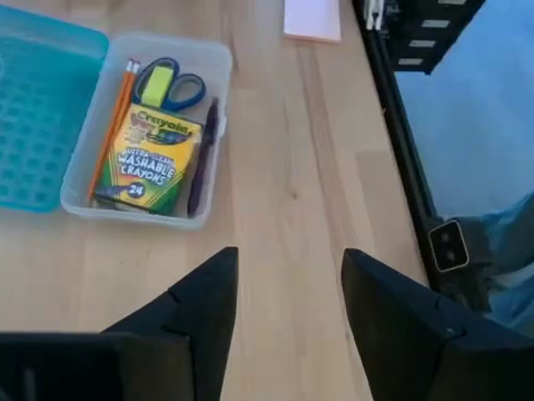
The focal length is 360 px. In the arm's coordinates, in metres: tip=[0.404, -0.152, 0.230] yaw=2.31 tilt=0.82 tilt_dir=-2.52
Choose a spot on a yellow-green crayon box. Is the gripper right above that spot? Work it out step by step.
Yellow-green crayon box: at (147, 156)
Where the gripper would land: (238, 344)
Gap right in the picture ~ -0.092 m
Gap up in the picture ~ 0.159 m
Picture right, in the arm's axes = (cos(yaw), sin(yaw)) = (cos(2.31), sin(2.31)) = (-0.674, 0.739)
Picture up, in the arm's axes = (-sin(yaw), cos(yaw)) = (-0.739, -0.674)
Move = gap right * picture right + gap up * picture up = -0.092 * (-0.674, 0.739) + 0.159 * (-0.739, -0.674) = (-0.055, -0.175) m
New position = tip + move = (0.404, -0.152) + (-0.055, -0.175) = (0.349, -0.327) m
Length of the move = sqrt((-0.055)**2 + (-0.175)**2) = 0.183 m
Lined up (within 0.02 m)? 0.183 >= 0.02, so no
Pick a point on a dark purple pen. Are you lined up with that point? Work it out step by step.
Dark purple pen: at (203, 150)
Where the gripper would land: (238, 344)
Gap right in the picture ~ -0.042 m
Gap up in the picture ~ 0.182 m
Picture right, in the arm's axes = (cos(yaw), sin(yaw)) = (cos(2.31), sin(2.31)) = (-0.674, 0.739)
Picture up, in the arm's axes = (-sin(yaw), cos(yaw)) = (-0.739, -0.674)
Move = gap right * picture right + gap up * picture up = -0.042 * (-0.674, 0.739) + 0.182 * (-0.739, -0.674) = (-0.106, -0.154) m
New position = tip + move = (0.404, -0.152) + (-0.106, -0.154) = (0.298, -0.306) m
Length of the move = sqrt((-0.106)**2 + (-0.154)**2) = 0.187 m
Lined up (within 0.02 m)? 0.187 >= 0.02, so no
